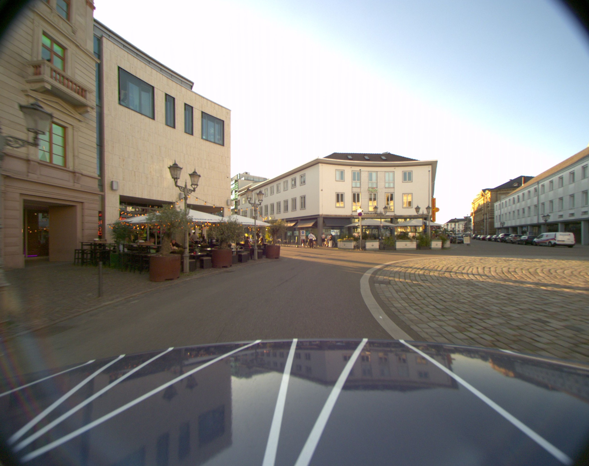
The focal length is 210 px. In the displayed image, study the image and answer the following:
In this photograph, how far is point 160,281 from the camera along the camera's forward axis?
716cm

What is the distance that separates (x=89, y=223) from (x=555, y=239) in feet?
147

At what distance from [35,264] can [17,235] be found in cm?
363

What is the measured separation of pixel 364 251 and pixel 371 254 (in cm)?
355

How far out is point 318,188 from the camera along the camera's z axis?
2713 cm

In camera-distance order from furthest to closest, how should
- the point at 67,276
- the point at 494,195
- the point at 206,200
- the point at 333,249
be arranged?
the point at 494,195 → the point at 333,249 → the point at 206,200 → the point at 67,276

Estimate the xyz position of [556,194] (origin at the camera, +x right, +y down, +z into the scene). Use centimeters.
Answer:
(4342, -670, 3449)

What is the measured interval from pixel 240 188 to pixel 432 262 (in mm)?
53812

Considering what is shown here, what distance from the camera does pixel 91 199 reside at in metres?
11.9

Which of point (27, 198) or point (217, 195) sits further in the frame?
point (217, 195)

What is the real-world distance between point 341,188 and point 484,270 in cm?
2067

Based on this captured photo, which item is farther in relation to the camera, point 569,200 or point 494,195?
point 494,195

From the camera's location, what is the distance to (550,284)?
6271 millimetres

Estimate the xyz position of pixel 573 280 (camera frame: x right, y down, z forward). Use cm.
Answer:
(907, 147, 675)

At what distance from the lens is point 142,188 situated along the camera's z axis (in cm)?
1482

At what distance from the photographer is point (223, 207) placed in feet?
66.0

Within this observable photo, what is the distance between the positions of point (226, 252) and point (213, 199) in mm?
10856

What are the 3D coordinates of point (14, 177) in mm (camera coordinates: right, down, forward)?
(-11875, -2419, 8733)

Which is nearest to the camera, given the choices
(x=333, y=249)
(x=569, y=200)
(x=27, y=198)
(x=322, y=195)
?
(x=27, y=198)

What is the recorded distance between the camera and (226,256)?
10147mm

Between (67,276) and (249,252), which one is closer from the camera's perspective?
(67,276)

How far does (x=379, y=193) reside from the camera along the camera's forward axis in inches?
1120

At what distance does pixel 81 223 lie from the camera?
11484 millimetres
